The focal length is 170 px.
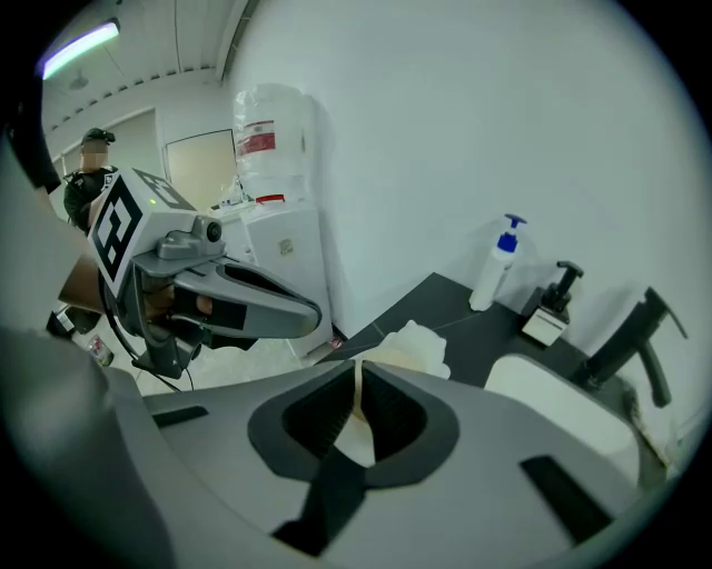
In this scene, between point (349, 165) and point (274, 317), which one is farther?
point (349, 165)

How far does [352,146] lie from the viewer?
405 millimetres

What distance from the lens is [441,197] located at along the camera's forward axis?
0.30 meters

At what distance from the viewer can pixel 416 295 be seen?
1.016 ft

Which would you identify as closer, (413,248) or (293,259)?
(413,248)

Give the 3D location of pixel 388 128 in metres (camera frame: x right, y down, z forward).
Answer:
(0.075, -0.360, 0.309)

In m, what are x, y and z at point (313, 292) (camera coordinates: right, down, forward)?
(-0.216, 0.057, 0.814)

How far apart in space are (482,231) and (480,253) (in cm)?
4.5

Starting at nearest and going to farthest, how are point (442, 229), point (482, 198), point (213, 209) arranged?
1. point (482, 198)
2. point (442, 229)
3. point (213, 209)

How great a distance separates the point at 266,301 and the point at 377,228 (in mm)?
423

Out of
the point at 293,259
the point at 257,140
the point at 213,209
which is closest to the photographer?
the point at 257,140

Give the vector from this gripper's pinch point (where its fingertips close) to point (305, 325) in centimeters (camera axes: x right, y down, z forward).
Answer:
(-3.1, -2.1, 1.1)

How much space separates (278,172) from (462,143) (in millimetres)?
573

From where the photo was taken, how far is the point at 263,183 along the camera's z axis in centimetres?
51.6

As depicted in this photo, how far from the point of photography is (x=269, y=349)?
1.08 meters

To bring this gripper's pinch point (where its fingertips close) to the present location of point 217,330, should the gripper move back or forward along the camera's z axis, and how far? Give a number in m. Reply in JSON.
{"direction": "back", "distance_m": 0.020}

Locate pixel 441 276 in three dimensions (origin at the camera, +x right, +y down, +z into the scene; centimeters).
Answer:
(19.3, -1.2, 36.0)

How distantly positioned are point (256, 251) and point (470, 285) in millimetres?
658

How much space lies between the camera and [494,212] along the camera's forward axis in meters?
0.24

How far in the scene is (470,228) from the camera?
28.6cm

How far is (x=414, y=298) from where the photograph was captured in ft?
0.99

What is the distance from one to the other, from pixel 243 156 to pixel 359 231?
0.50 metres

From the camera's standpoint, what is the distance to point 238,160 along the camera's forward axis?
0.46 meters

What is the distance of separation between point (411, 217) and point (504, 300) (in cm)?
27.6

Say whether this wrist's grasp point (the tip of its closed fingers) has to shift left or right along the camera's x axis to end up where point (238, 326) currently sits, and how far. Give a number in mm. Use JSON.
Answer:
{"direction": "left", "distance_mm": 68}

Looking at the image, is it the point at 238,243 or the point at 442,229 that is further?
the point at 238,243

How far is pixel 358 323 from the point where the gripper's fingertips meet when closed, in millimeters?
688
